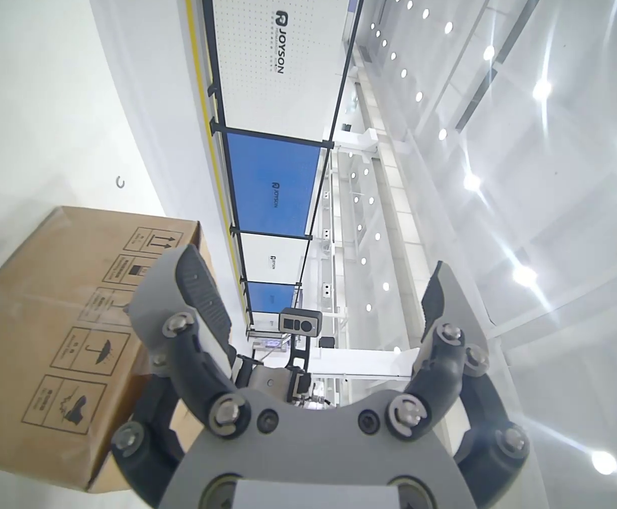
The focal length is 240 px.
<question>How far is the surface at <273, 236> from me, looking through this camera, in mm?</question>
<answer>Its depth is about 3641mm.</answer>
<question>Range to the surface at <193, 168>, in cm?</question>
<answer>The camera is 208.8cm from the surface at <193, 168>.</answer>
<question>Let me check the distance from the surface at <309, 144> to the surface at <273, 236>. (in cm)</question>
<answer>It comes to 154.3cm.</answer>
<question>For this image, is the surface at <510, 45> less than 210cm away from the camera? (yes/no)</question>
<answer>no</answer>
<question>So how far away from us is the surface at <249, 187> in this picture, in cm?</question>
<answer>I'd say 296.0cm.</answer>
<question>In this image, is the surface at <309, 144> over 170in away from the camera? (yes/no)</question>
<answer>no</answer>
